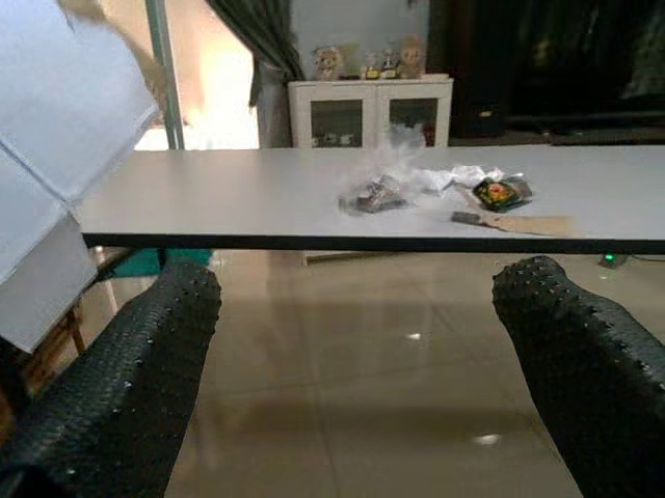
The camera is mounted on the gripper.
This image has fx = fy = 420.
Input: Depth comparison between the spot at pixel (47, 77) and the flat brown strip at (515, 222): which is farther?
Output: the flat brown strip at (515, 222)
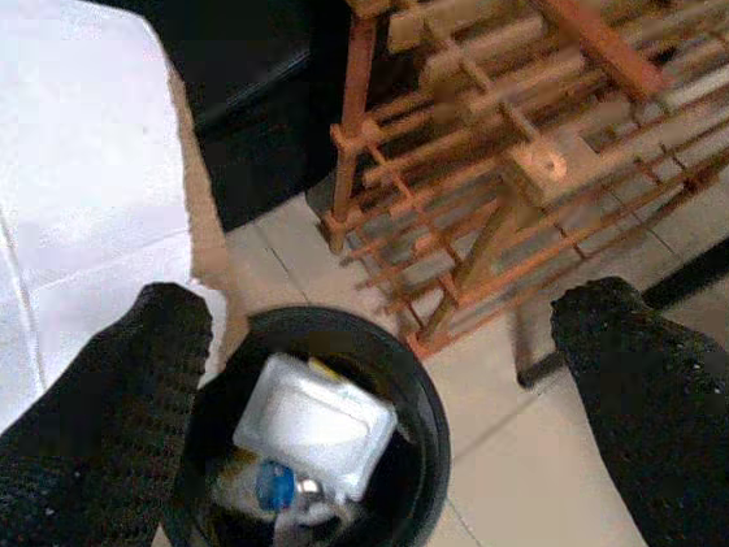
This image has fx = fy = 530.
Input: Depth comparison between the cardboard at (53, 205) and the spot at pixel (616, 250): which is farther?
Output: the spot at pixel (616, 250)
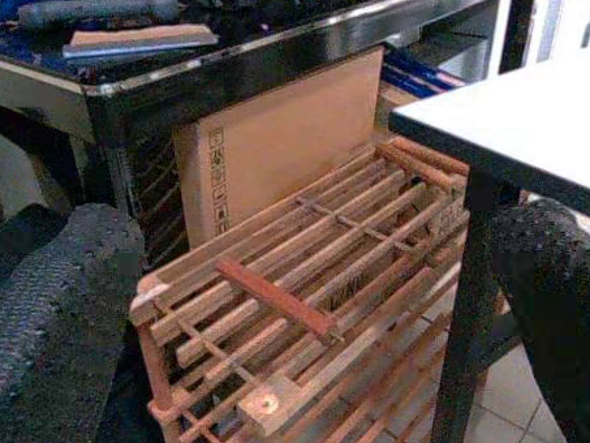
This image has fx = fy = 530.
Input: Depth comparison between the spot at pixel (511, 265) and the wooden rack at (311, 309): which is farther?
Output: the wooden rack at (311, 309)
